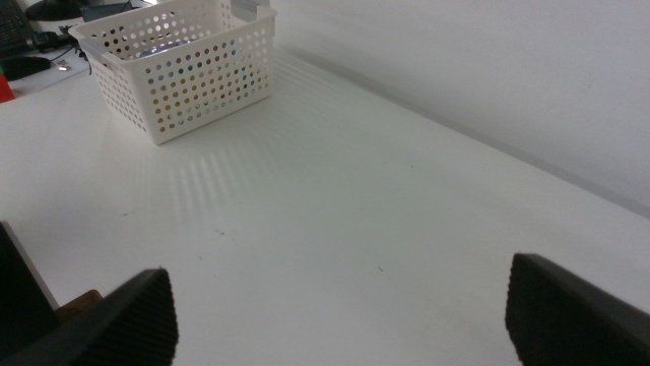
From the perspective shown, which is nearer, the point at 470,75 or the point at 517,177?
the point at 517,177

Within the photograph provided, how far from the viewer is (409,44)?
2.588 feet

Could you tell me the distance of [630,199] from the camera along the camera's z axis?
0.639 meters

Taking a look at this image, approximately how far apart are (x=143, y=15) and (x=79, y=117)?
0.198m

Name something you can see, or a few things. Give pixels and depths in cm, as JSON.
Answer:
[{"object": "table", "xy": [354, 183], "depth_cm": 62.3}, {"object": "dustbin", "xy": [183, 70], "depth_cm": 66.1}]

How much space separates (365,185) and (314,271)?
16.1cm

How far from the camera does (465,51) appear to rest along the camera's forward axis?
719 mm

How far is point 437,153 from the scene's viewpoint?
685 millimetres

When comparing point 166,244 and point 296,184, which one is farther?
point 296,184

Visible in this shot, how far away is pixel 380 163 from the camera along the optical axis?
0.659 m

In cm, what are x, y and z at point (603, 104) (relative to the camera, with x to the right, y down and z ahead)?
(37.8, -10.7, 60.9)

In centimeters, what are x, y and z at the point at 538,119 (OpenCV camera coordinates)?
(32.7, -9.7, 68.4)

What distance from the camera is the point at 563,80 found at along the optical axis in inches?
24.96

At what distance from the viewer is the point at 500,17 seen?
0.657 meters

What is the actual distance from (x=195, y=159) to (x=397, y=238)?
31.8 cm

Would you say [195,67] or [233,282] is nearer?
[233,282]

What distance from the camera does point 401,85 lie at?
2.769 feet

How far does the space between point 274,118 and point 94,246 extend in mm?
339
